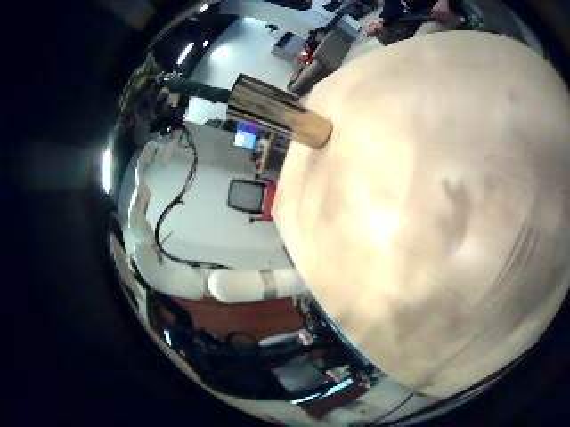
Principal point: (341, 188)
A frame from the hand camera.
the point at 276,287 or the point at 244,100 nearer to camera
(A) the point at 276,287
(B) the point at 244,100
(B) the point at 244,100
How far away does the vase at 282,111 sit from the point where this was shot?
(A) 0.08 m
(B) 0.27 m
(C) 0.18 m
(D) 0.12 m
(B) 0.27 m
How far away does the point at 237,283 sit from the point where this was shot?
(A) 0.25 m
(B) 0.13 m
(A) 0.25 m
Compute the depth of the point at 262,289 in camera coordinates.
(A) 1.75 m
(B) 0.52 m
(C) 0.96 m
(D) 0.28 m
(D) 0.28 m
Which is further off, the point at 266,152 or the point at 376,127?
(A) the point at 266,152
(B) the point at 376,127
(A) the point at 266,152
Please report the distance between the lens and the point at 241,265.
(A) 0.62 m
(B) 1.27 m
(B) 1.27 m
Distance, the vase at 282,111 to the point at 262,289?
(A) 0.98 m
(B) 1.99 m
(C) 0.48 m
(C) 0.48 m
